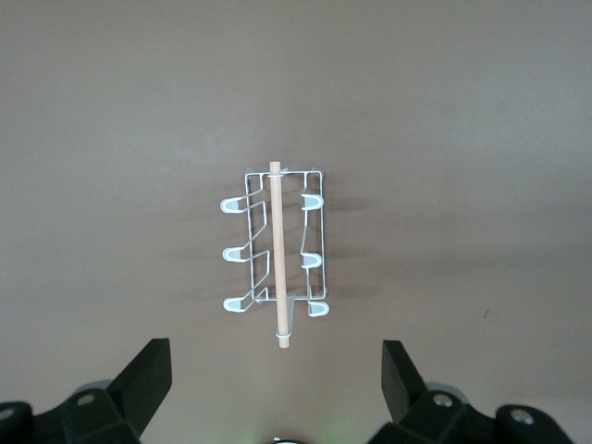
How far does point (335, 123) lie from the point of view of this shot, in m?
around 0.610 meters

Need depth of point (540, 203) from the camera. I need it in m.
around 0.621 meters

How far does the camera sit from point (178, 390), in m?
around 0.695 meters

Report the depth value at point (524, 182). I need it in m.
around 0.616 meters

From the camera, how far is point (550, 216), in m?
around 0.624 meters

